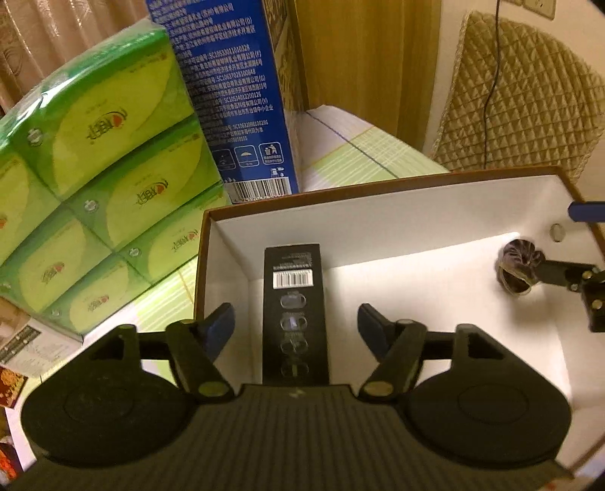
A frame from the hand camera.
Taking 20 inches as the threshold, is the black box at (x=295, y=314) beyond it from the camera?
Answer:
No.
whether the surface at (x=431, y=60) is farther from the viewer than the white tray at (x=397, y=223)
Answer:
Yes.
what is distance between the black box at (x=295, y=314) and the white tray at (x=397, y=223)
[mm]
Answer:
It's about 118 millimeters.
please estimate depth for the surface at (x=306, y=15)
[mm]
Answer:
It's roughly 325 millimeters from the lens.
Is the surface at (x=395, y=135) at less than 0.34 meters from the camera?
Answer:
No.
